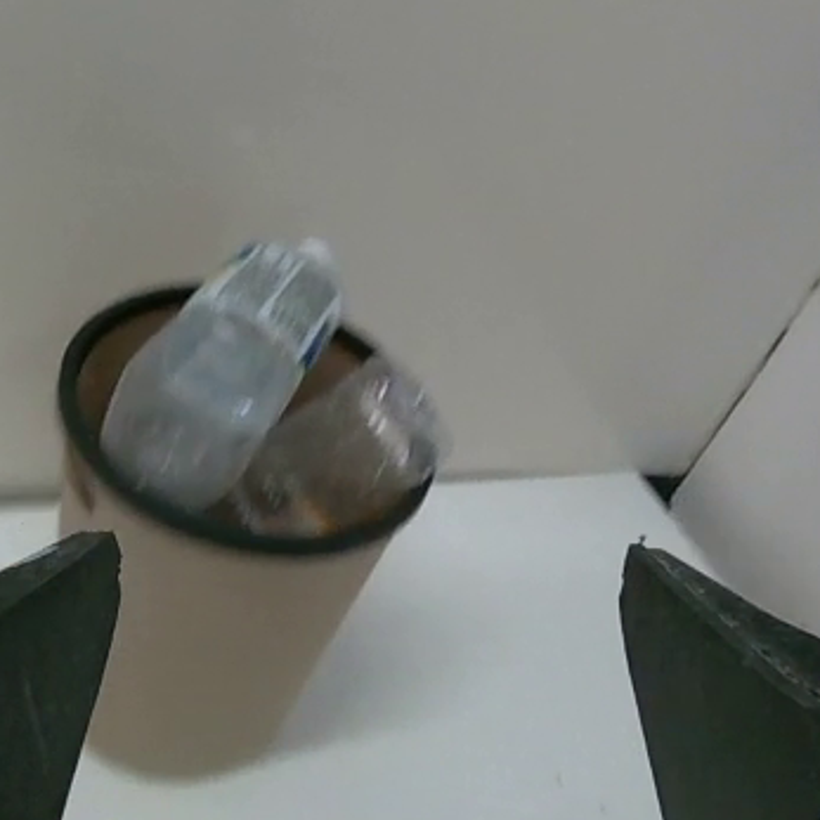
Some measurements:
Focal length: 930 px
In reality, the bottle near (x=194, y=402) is 6.5 centimetres wide.
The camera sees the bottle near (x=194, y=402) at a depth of 41.7 centimetres.
